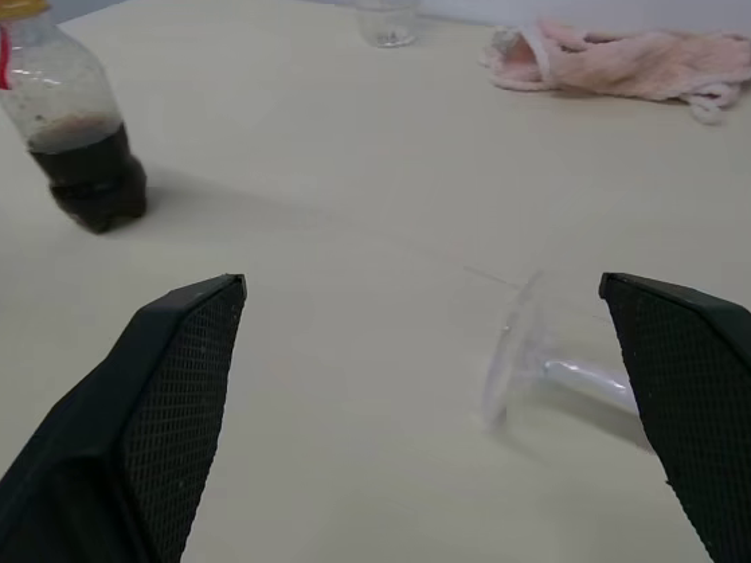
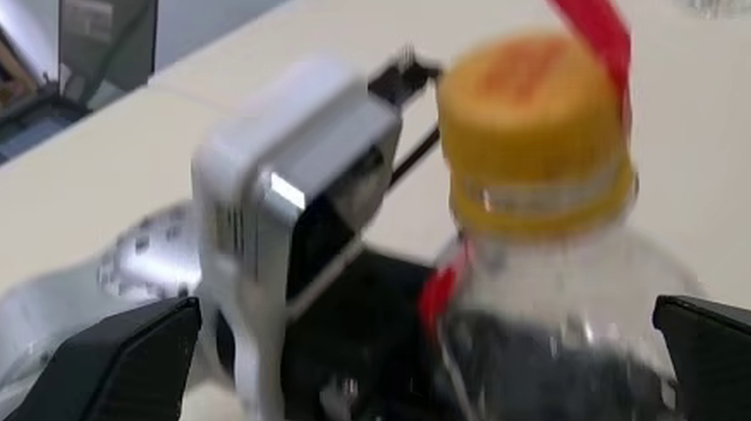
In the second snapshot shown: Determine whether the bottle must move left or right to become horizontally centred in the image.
Left.
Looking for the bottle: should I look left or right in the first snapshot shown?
Left.
